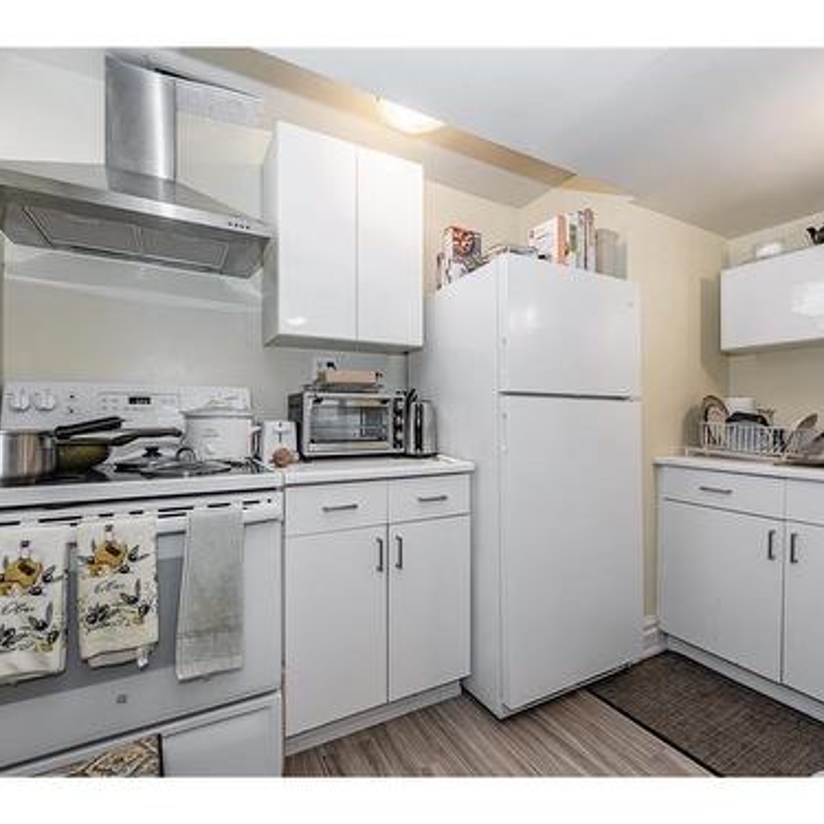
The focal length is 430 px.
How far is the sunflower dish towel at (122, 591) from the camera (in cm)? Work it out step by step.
Endpoints: (115, 518), (117, 664)
Physical size ≈ 36.0 cm
Size in the image = √((117 − 115)² + (664 − 518)²) = 146 px
Distance = focal length × physical size / size in the image = 430 × 36.0 / 146 = 106.0 cm
